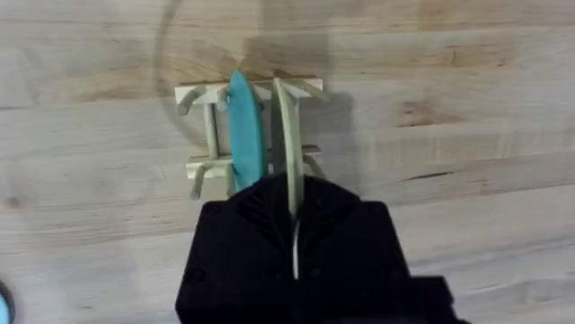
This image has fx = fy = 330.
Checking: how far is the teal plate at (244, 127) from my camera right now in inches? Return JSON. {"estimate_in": 9.3}
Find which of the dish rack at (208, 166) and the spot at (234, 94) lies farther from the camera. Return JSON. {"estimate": "dish rack at (208, 166)"}
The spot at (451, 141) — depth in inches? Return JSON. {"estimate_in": 13.8}
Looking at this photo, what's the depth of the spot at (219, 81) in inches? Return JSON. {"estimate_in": 11.3}
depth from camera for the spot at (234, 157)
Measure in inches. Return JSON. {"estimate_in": 11.2}
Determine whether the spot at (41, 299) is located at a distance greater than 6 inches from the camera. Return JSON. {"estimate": true}
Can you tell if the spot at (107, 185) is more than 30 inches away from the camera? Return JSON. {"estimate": false}
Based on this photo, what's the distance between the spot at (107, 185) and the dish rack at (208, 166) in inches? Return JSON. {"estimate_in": 3.8}
